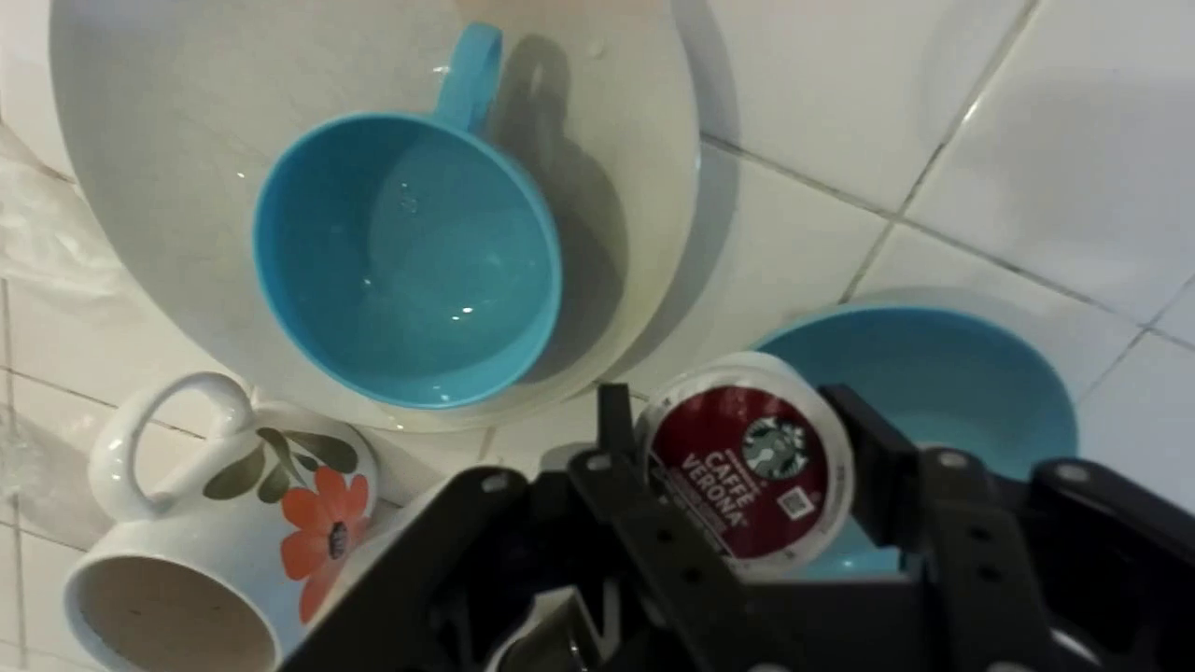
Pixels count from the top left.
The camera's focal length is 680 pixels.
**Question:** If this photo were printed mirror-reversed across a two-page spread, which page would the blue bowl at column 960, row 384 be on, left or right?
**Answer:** left

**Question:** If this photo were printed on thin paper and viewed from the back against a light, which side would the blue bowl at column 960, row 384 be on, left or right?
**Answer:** left

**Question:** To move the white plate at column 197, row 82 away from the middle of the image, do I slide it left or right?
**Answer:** left

